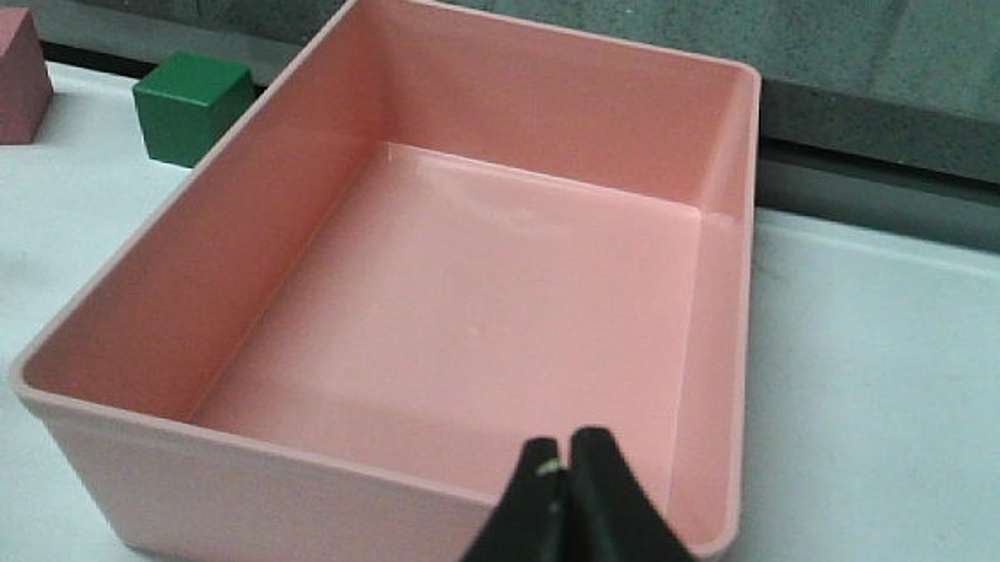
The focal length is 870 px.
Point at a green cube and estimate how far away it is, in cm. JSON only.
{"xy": [195, 94], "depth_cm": 50.7}
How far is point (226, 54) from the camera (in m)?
0.568
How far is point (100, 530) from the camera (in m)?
0.353
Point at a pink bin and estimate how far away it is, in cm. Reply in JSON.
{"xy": [467, 238], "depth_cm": 51.0}
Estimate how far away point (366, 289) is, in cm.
46.6
